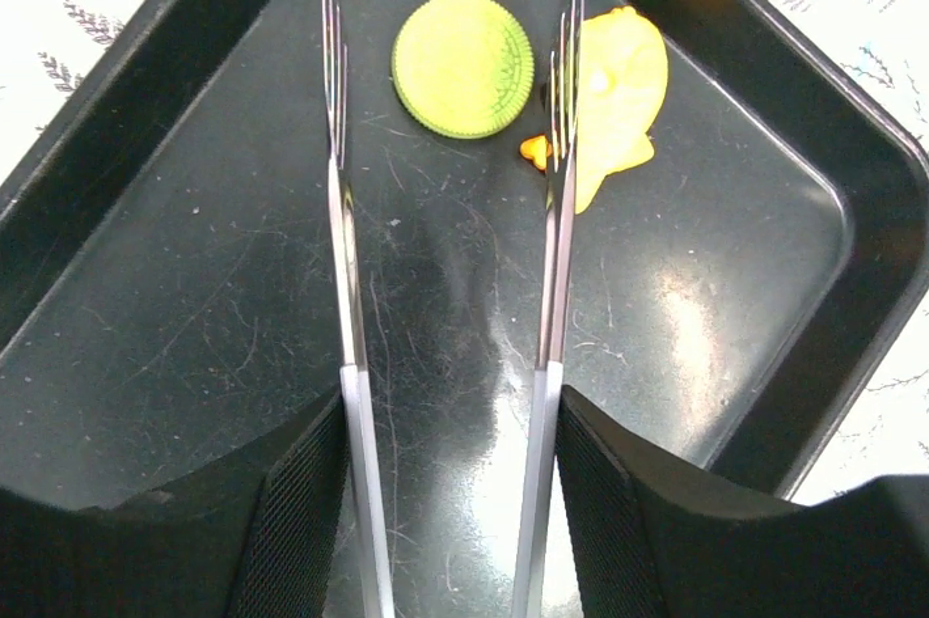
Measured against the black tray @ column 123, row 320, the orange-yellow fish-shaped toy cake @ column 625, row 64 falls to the right in the image.
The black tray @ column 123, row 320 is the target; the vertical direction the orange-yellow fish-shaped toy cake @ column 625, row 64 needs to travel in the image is down.
